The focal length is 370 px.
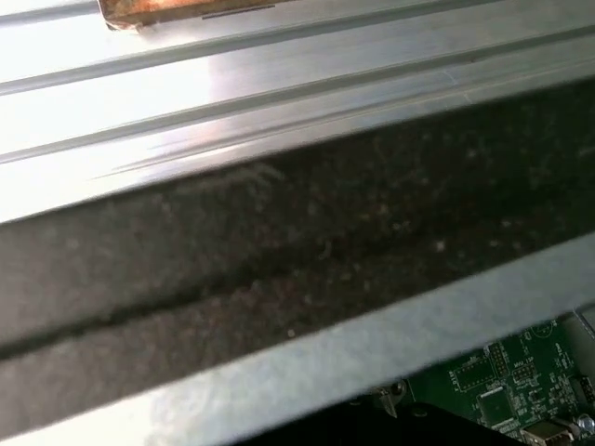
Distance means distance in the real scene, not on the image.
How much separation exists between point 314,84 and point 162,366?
0.212 meters

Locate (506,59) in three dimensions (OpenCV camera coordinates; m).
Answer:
(0.133, -0.107, 0.233)

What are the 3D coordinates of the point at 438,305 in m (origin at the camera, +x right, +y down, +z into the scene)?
(0.011, 0.006, 0.028)

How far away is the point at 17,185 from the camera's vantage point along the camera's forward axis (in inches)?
7.21

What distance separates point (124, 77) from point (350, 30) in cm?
13.5

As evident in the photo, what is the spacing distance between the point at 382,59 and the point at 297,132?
2.86 inches

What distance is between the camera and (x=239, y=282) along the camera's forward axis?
0.083ft

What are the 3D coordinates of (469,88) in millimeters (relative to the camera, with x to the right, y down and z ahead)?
(107, -86, 226)

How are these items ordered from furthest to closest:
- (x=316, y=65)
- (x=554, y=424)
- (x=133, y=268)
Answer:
(x=316, y=65) > (x=554, y=424) > (x=133, y=268)

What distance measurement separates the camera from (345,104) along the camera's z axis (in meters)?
0.214

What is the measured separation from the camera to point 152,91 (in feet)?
0.659

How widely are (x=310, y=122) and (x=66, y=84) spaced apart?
133mm

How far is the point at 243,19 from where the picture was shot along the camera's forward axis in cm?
21.5

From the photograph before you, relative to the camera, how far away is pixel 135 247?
2.4 centimetres

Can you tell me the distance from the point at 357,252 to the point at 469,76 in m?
0.245

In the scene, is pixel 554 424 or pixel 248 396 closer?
pixel 248 396

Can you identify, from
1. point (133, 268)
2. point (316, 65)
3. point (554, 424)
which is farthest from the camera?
point (316, 65)

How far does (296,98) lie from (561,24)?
0.190 metres

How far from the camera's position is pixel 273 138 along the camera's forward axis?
0.204 meters

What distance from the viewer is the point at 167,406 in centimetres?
2.4

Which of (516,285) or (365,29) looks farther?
(365,29)

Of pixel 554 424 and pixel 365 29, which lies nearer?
pixel 554 424

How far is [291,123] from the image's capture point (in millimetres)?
207
